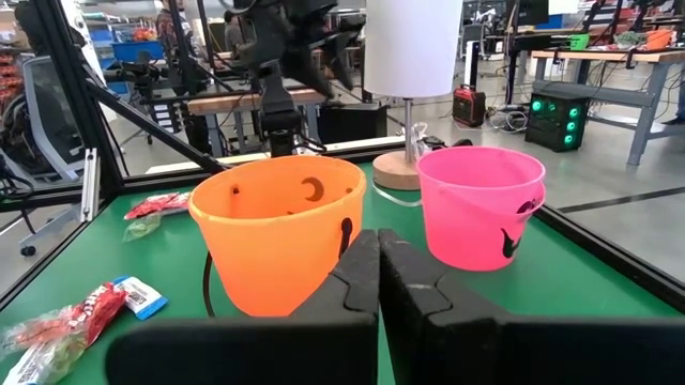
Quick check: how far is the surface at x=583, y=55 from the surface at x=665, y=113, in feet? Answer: 2.7 ft.
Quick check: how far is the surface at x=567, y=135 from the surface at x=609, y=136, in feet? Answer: 2.1 ft.
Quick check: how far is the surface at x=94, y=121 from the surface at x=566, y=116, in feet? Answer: 11.4 ft.
